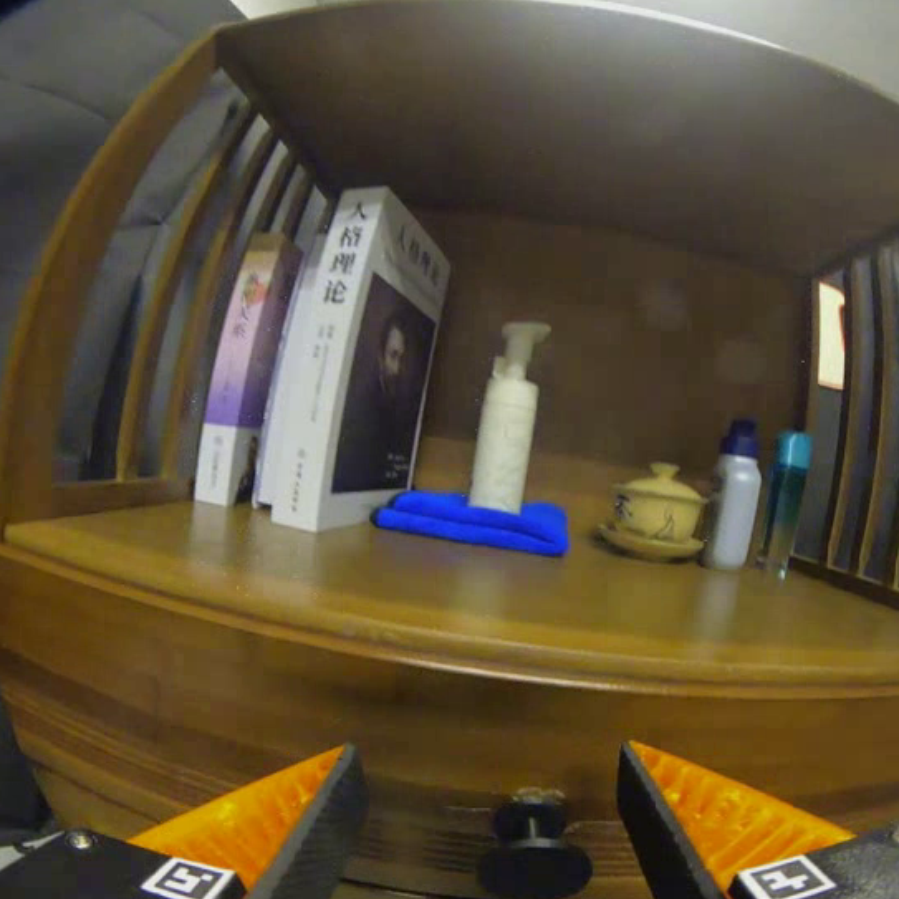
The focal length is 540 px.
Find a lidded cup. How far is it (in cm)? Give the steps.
Pixel: (656, 509)
Edge pixels: (613, 508), (702, 514)
Apparent size = sqrt((702 - 613)**2 + (514 - 508)**2) = 89 px
Physical size ~ 7.1 cm
Depth = focal length * physical size / apparent size = 540 * 7.1 / 89 = 43.1 cm
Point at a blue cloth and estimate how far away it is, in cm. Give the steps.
Pixel: (475, 520)
Edge pixels: (386, 505), (568, 533)
Apparent size = sqrt((568 - 386)**2 + (533 - 505)**2) = 184 px
Physical size ~ 13.0 cm
Depth = focal length * physical size / apparent size = 540 * 13.0 / 184 = 38.2 cm
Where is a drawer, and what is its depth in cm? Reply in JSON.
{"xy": [475, 735], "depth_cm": 17.4}
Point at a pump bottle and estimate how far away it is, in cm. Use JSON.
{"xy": [509, 419], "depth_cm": 41.0}
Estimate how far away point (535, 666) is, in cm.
17.8
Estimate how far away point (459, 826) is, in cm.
17.6
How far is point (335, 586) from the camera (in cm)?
21.8
